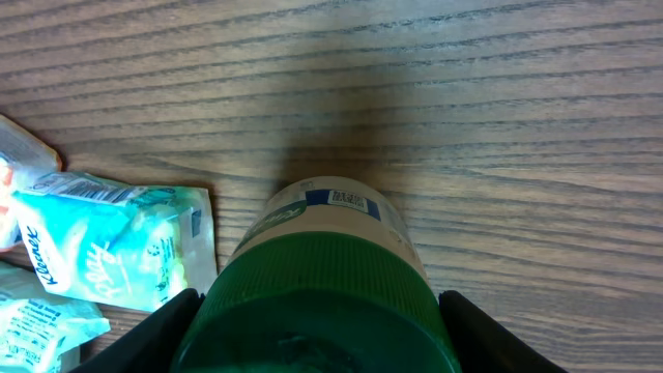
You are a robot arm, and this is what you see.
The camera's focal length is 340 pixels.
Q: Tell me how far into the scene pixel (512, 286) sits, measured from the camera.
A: The camera is 14.8 centimetres from pixel (512, 286).
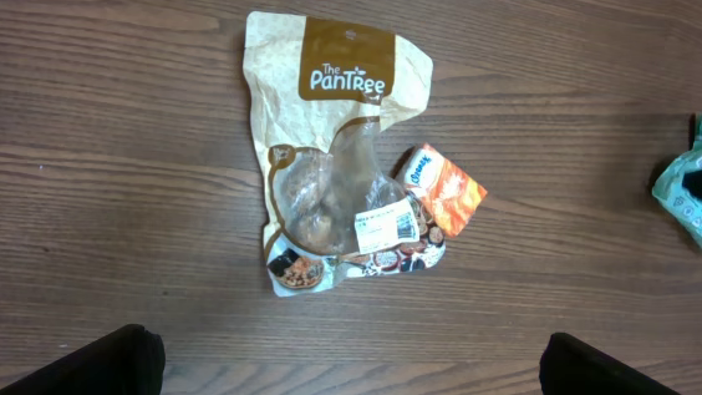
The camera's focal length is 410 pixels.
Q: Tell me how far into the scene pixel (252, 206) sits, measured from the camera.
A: The camera is 33.5 centimetres from pixel (252, 206).
